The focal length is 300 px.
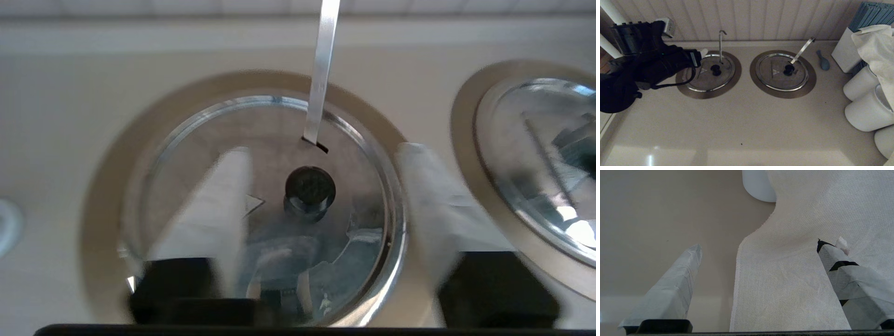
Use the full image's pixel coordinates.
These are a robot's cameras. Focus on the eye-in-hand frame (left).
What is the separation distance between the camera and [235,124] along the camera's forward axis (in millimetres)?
317

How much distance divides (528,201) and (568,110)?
0.536 ft

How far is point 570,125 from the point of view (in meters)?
0.362

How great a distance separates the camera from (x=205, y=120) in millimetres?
315

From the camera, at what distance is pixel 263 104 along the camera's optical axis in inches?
13.04

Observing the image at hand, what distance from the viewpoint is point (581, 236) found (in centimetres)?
29.2

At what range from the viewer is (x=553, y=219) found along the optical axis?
0.297 metres

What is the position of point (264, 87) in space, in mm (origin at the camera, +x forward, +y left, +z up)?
(337, 38, 94)

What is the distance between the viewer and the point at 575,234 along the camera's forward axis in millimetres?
291

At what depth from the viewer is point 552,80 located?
39.2cm

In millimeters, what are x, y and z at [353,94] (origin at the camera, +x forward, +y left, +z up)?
(359, -66, 92)

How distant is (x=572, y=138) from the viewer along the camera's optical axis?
1.148 feet

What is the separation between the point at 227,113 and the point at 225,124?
0.043ft

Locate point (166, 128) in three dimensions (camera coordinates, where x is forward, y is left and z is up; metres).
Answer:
(0.303, 0.133, 0.044)
